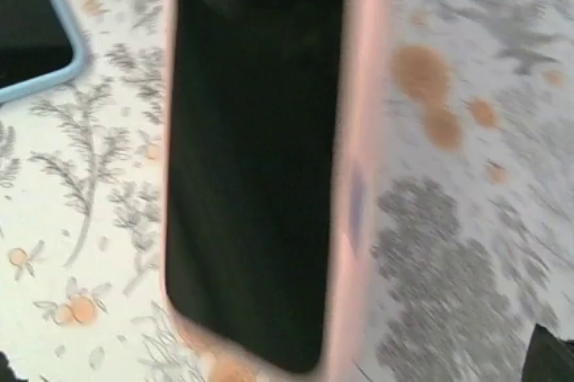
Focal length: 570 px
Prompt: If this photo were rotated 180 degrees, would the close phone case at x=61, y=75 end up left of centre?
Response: no

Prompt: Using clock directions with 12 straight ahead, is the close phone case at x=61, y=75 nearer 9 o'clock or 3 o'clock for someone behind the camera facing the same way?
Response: 9 o'clock

